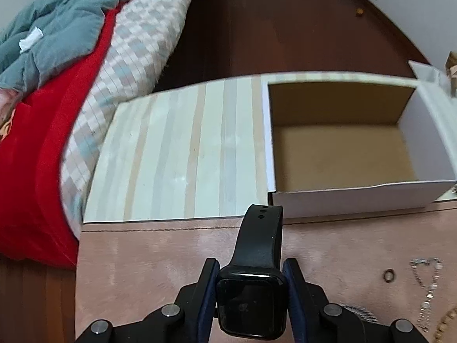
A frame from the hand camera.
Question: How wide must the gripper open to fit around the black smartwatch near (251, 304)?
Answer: approximately 1.1 inches

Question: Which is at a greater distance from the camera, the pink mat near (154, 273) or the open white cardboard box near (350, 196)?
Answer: the pink mat

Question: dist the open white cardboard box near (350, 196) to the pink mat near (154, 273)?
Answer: approximately 8.1 inches

